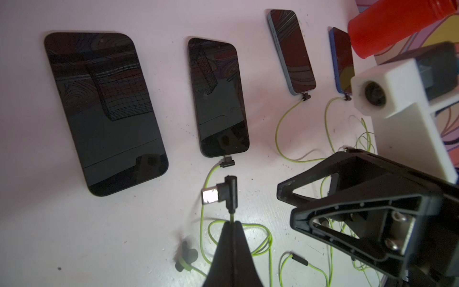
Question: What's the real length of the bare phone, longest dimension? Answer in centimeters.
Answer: 15.1 cm.

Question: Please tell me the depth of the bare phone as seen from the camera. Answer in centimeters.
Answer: 15.8 cm.

